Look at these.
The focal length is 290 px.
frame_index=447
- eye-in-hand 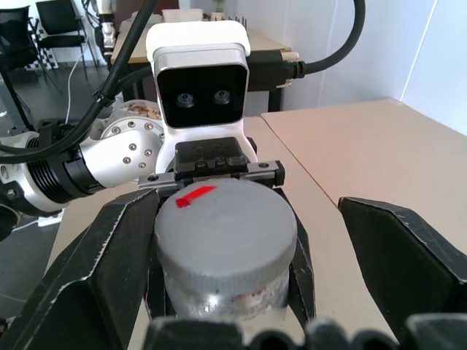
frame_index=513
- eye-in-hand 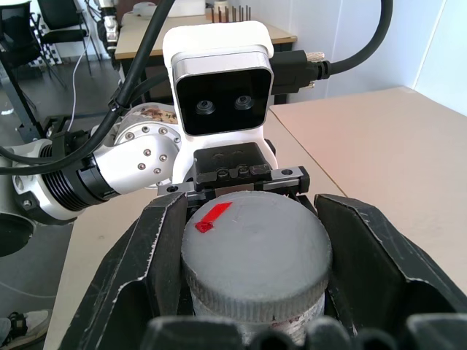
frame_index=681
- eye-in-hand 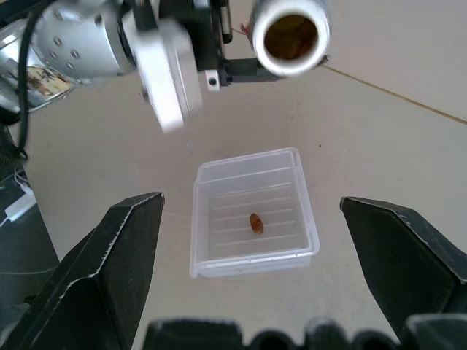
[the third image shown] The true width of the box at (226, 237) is 0.110 m.
